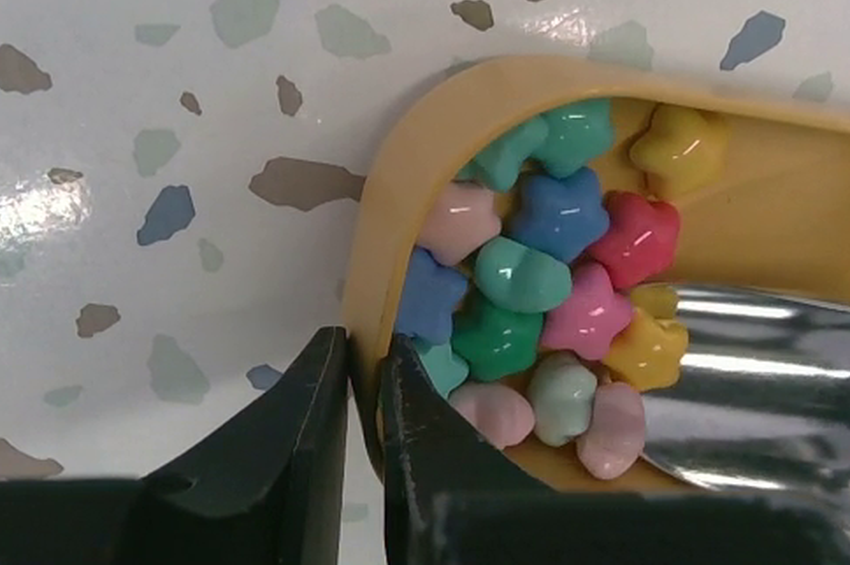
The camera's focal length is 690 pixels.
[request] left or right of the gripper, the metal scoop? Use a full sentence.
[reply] With the gripper as reference, the metal scoop sits to the right.
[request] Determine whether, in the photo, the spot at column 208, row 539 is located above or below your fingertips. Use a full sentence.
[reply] The spot at column 208, row 539 appears below the fingertips in the photo.
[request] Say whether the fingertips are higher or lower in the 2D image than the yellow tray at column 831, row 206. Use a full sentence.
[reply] The fingertips are lower in the 2D image.
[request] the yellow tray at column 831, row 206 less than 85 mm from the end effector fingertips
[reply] No.
